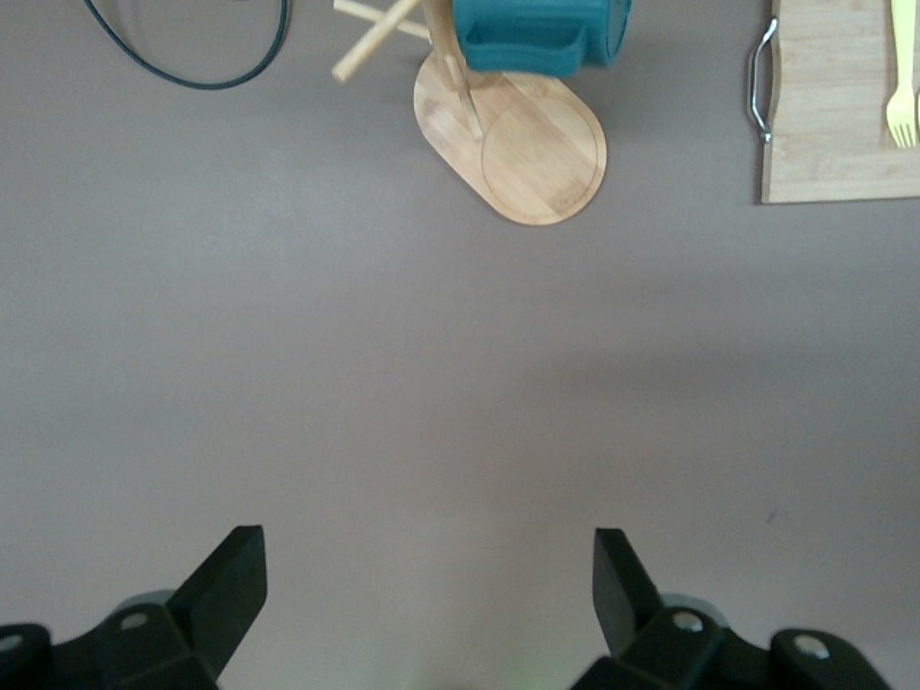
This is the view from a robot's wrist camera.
How far is the cup at pixel (538, 30) beyond where the jaws currently end, along the gripper axis? Round it.
Answer:
About 20 centimeters.
Where is the cup at pixel (538, 30) left-right relative to the gripper fingers, and how far? Round it.
Answer:
Right 6 centimeters.
How should the TCP move vertically in its camera image, up or down, to point straight at the cup at pixel (538, 30)?
Answer:
Up.
